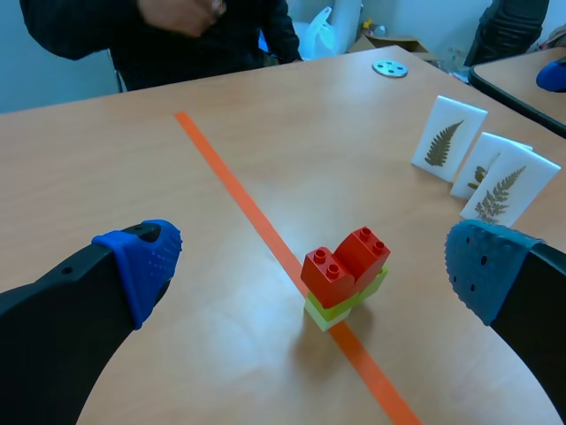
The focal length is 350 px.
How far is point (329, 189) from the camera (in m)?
0.46
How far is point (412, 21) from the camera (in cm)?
208.1
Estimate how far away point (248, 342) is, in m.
0.31
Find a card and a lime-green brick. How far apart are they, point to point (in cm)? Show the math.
Card: at (455, 121), depth ~ 45.2 cm
Lime-green brick: at (372, 288), depth ~ 32.1 cm
Gap in the image plane ~ 23.8 cm
Depth gap = 45.2 - 32.1 = 13.1 cm
Straight-line distance = sqrt(gap in the image plane**2 + depth gap**2) = sqrt(23.8**2 + 13.1**2) = 27.2 cm
